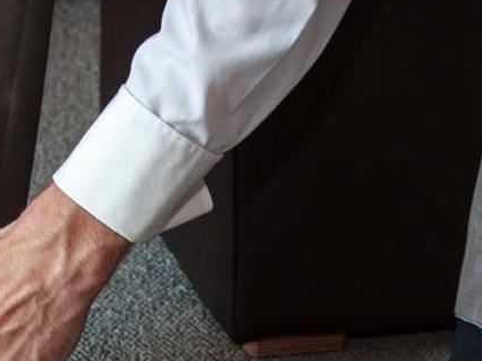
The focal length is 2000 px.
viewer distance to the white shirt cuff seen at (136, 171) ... 1.23 m
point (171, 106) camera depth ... 1.22 m
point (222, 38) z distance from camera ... 1.20 m
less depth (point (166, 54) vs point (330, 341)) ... Point (166, 54)
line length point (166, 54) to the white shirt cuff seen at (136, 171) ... 0.07 m
